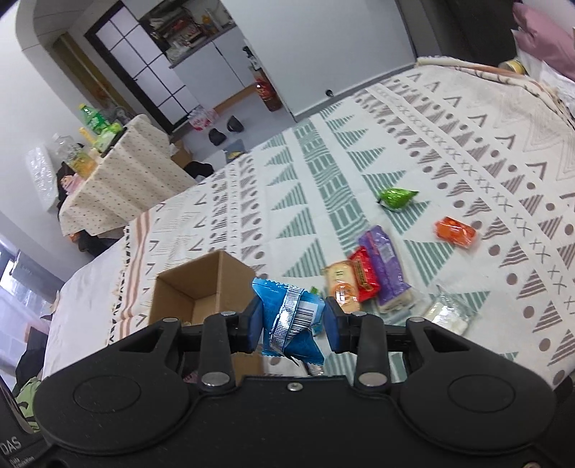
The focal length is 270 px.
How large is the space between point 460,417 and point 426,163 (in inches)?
17.77

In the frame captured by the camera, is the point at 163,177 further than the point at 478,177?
Yes

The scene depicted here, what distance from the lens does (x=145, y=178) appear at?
0.89 metres

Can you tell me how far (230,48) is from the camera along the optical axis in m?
2.12

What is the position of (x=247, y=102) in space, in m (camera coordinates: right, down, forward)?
(-0.469, -1.326, 2.389)

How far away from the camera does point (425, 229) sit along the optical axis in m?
0.35

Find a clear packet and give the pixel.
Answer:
(449, 311)

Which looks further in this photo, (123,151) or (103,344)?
(123,151)

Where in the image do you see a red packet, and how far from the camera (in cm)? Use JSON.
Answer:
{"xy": [365, 279], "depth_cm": 31.4}

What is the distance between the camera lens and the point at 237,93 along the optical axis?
250.4 centimetres

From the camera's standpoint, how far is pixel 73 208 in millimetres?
757

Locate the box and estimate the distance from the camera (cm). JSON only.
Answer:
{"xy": [201, 284], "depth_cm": 42.7}

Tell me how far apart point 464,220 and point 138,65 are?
357.9 centimetres

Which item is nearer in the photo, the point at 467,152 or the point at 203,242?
the point at 467,152

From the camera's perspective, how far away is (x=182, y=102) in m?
2.87

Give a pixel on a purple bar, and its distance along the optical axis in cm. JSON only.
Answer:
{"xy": [386, 268], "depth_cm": 31.3}

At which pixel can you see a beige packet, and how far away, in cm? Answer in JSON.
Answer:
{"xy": [341, 288], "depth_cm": 33.2}

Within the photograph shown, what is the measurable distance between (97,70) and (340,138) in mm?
3486

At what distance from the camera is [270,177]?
23.85 inches

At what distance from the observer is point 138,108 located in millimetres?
2716

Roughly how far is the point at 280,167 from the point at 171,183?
2.029ft

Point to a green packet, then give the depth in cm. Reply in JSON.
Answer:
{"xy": [397, 197], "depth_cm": 36.7}

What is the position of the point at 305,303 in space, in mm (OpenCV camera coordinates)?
(5, 33, 129)
